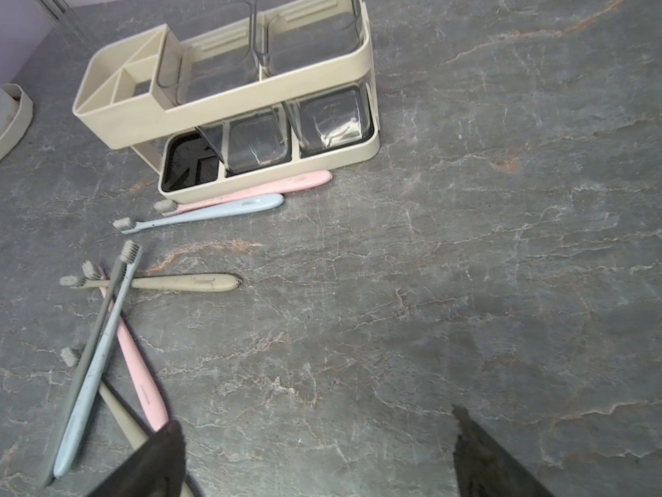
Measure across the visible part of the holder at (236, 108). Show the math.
True size ≈ 22.1 cm
Opposite edges: (92, 131), (374, 63)
Apparent size = √((374 − 92)² + (131 − 63)²) = 290 px
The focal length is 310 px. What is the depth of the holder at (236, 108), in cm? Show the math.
Depth = focal length × true size / apparent size = 310 × 22.1 / 290 = 23.6 cm
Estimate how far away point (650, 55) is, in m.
0.268
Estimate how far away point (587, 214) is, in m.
0.231
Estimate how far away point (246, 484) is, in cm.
21.8
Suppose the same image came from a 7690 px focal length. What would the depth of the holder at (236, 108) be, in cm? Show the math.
Depth = focal length × true size / apparent size = 7690 × 22.1 / 290 = 586.0 cm
